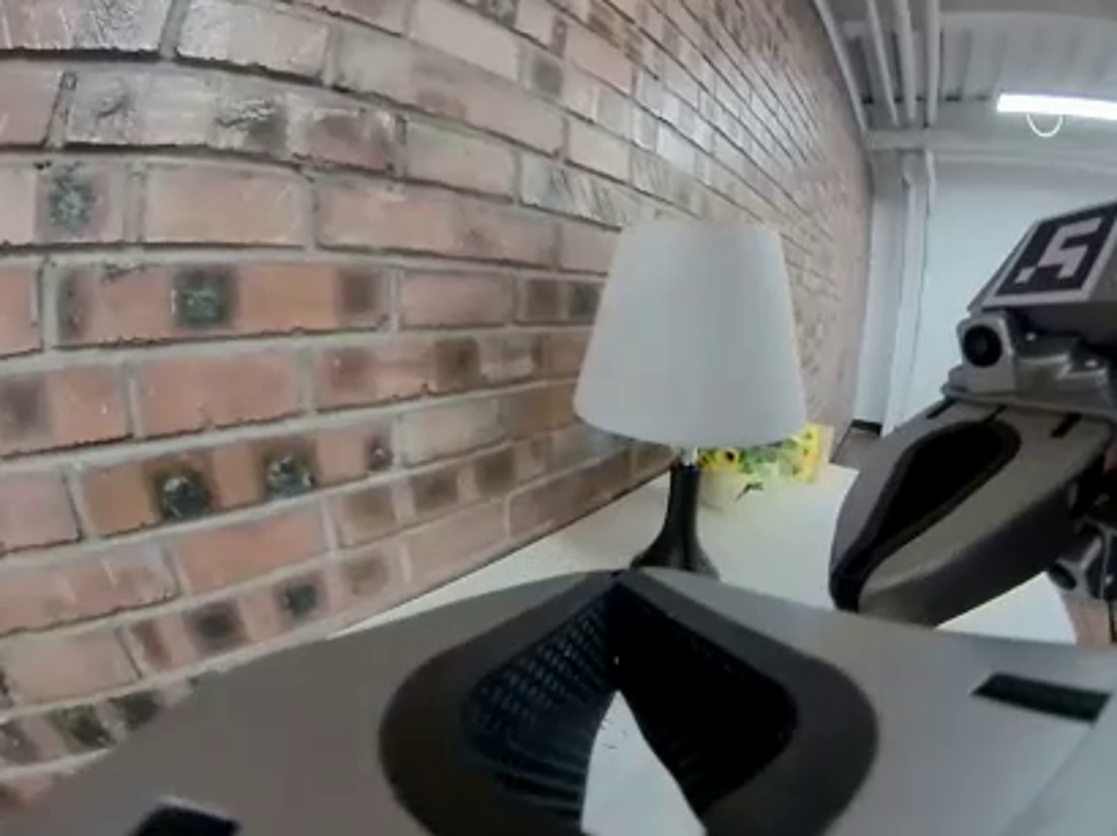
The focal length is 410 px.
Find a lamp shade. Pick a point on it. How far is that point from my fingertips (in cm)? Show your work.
Where the fingertips would meet: at (628, 557), depth: about 11.0 cm
Lamp shade: at (693, 355), depth: about 28.6 cm
Ahead = object depth - fingertip depth = 28.6 - 11.0 = 17.6 cm
Right of the fingertips: about 5.8 cm
Down from the fingertips: about -6.3 cm
Distance = sqrt(ahead^2 + right^2 + down^2) = sqrt(17.6^2 + 5.8^2 + (-6.3)^2) = 19.6 cm
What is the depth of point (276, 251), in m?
0.231
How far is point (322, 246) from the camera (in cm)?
25.5
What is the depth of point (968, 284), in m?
2.270
